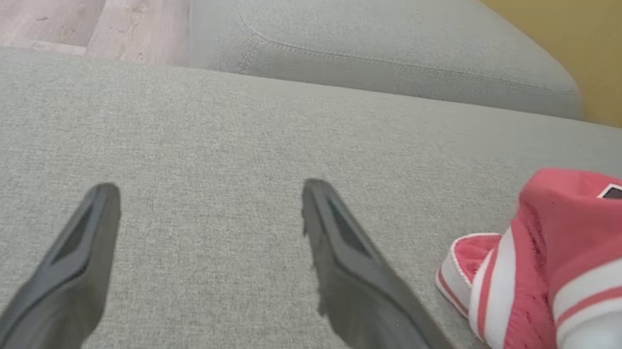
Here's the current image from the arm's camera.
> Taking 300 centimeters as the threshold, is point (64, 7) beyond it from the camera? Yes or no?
no
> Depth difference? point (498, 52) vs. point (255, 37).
approx. 13 centimeters
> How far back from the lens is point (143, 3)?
approx. 148 centimeters
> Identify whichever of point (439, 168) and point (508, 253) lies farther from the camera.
point (439, 168)
